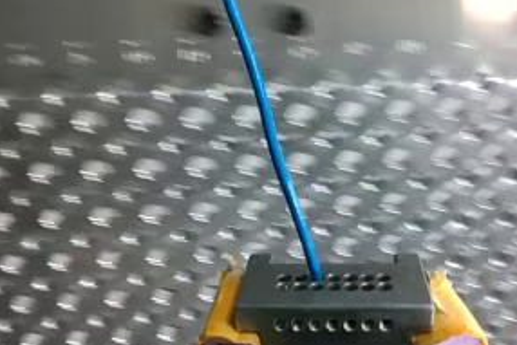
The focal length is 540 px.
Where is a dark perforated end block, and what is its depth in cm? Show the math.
Position in the image: (367, 307)
Endpoints: (237, 300), (431, 300)
Size in the image = 431 - 237 = 194 px
True size ~ 4.1 cm
Distance = focal length * true size / size in the image = 540 * 4.1 / 194 = 11.4 cm
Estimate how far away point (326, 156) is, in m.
0.221
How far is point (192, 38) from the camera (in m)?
0.198
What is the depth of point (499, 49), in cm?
20.8
